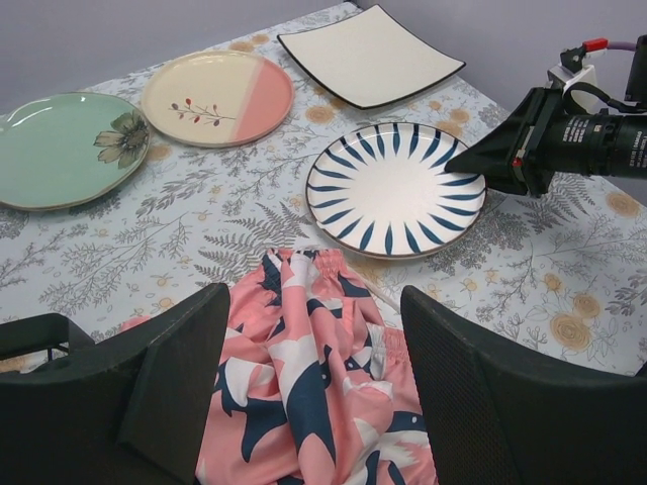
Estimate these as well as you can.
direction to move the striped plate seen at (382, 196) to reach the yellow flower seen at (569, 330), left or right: right
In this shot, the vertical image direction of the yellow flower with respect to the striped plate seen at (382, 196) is down.
